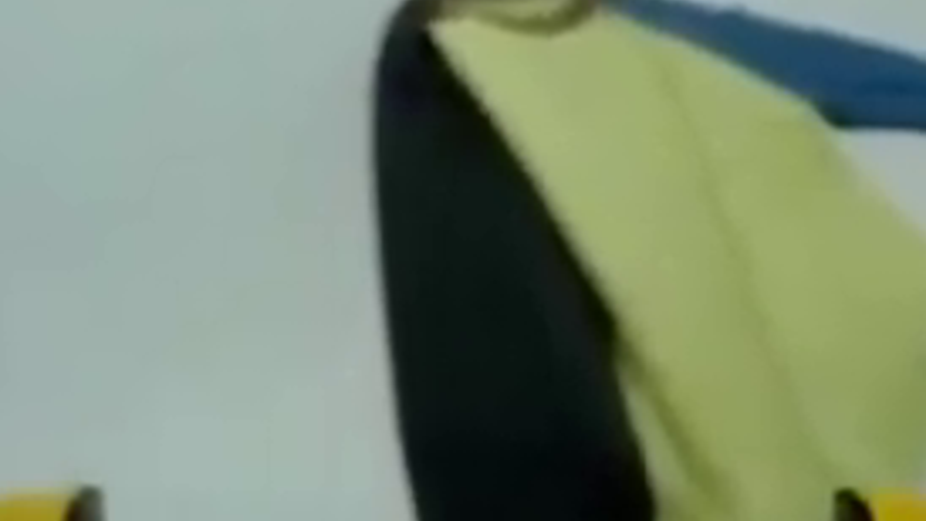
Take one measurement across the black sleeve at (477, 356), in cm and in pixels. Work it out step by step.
True span ≈ 10.2 cm
Endpoints: (394, 374), (612, 328)
Apparent span = √((612 - 394)² + (374 - 328)²) = 223 px
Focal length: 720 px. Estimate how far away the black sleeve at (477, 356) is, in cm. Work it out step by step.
Depth = focal length · true span / apparent span = 720 · 10.2 / 223 = 32.9 cm
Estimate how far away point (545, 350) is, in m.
0.318
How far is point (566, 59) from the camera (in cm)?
47.6
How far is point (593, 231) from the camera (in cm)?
34.9
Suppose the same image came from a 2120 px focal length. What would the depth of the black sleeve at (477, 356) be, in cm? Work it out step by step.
Depth = focal length · true span / apparent span = 2120 · 10.2 / 223 = 97.0 cm
